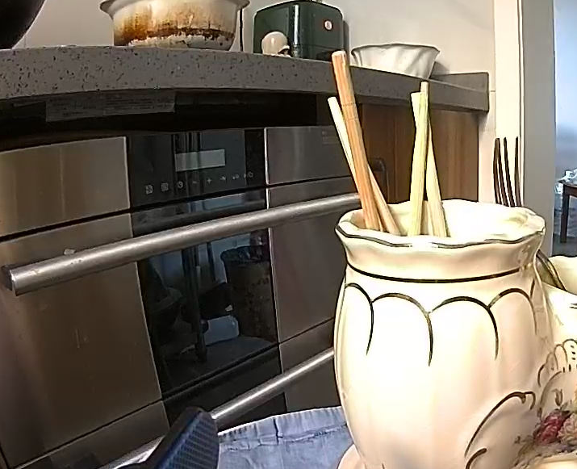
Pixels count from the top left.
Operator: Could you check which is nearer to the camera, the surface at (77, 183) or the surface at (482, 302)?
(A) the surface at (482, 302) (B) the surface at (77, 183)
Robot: A
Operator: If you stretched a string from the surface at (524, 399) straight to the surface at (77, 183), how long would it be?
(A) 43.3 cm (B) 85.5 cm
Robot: A
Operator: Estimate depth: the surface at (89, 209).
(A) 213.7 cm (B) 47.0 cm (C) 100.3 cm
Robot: B
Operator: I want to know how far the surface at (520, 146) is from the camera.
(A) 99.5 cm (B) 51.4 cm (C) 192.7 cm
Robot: A
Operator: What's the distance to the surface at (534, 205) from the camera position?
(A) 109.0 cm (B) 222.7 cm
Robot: A
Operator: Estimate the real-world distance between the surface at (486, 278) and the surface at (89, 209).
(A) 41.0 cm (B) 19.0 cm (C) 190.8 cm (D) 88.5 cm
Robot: A
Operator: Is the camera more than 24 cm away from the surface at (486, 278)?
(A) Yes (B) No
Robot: B
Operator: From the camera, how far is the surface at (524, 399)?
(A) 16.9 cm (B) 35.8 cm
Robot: A
